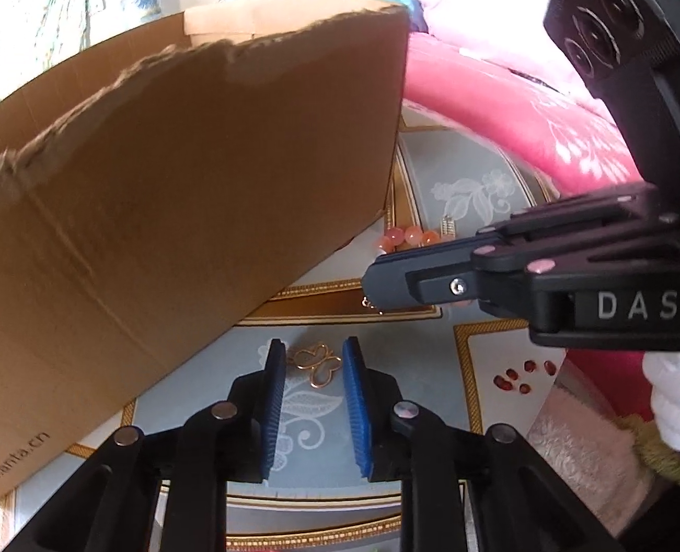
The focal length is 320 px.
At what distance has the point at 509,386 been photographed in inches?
4.80

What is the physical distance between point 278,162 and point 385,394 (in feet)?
0.258

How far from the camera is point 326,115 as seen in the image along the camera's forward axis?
9.9 cm

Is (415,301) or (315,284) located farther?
(315,284)

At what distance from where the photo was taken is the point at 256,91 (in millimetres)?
73

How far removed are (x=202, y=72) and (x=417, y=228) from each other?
130 millimetres

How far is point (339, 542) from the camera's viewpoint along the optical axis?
0.085m

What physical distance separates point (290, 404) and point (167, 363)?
0.053 metres

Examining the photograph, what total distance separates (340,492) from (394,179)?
0.563 ft

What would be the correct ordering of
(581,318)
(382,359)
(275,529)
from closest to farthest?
(581,318) < (275,529) < (382,359)

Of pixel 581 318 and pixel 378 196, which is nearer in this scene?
pixel 581 318

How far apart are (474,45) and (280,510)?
0.565m

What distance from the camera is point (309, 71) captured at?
8.1cm

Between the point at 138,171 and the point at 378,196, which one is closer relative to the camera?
the point at 138,171

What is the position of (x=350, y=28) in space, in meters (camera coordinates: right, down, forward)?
(0.005, -0.078, 0.080)

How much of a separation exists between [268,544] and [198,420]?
0.202ft

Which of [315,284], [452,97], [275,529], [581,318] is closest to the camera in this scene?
[581,318]

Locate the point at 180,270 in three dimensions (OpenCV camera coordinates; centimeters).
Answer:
(-5.0, -0.2, 9.3)

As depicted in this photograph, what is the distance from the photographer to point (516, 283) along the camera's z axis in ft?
0.245

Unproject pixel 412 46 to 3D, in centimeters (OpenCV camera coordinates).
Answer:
(10.6, -30.8, 34.6)

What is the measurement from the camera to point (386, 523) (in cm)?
9.0

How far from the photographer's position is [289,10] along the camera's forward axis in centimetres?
12.5

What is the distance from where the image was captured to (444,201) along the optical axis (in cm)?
18.1
